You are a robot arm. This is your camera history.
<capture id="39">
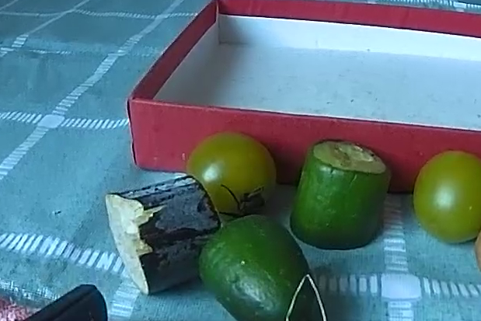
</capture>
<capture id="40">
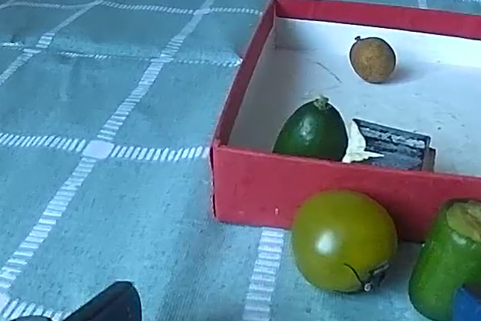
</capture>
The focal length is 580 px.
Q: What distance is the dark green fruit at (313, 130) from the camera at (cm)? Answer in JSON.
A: {"result_cm": 21.4}
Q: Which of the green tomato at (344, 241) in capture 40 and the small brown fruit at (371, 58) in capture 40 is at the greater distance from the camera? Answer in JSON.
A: {"result": "small brown fruit"}
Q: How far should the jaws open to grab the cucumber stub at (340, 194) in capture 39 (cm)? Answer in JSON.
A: {"result_cm": 3.2}
